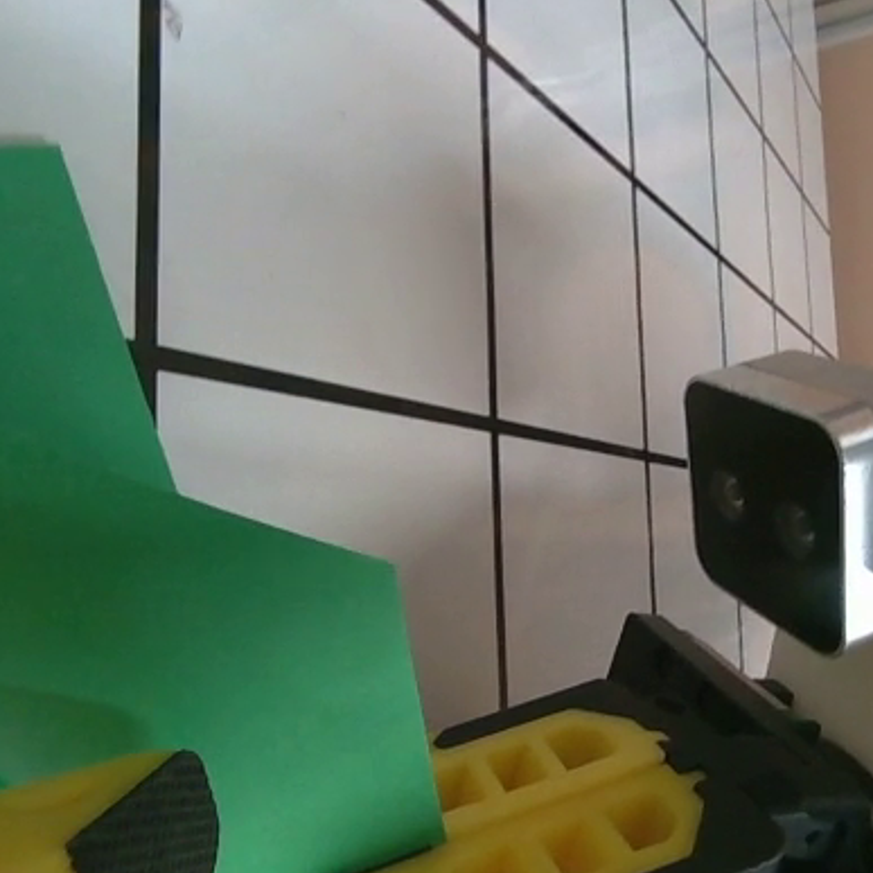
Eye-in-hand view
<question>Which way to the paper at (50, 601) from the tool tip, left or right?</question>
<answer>left</answer>
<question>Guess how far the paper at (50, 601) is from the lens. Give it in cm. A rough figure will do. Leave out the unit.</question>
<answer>10</answer>
